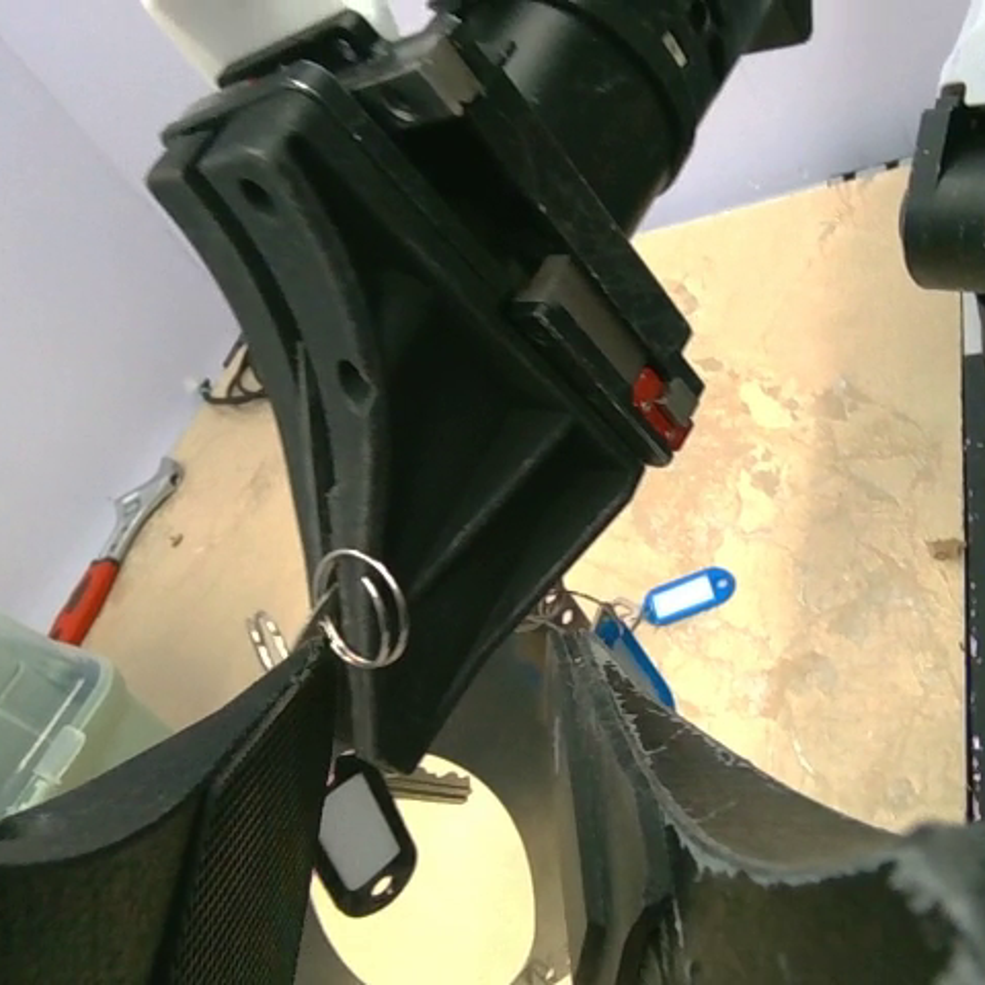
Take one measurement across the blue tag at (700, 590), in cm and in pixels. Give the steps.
Actual size ≈ 4.8 cm
Endpoints: (644, 613), (734, 577)
Size in pixels = sqrt((734 - 644)^2 + (613 - 577)^2) = 97 px
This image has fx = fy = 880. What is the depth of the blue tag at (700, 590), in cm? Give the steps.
Depth = focal length * actual size / size in pixels = 880 * 4.8 / 97 = 43.5 cm
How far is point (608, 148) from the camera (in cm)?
16.0
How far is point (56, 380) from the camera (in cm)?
81.3
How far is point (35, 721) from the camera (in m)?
0.43
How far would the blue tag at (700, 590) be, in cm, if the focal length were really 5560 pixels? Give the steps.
Depth = focal length * actual size / size in pixels = 5560 * 4.8 / 97 = 275.1 cm
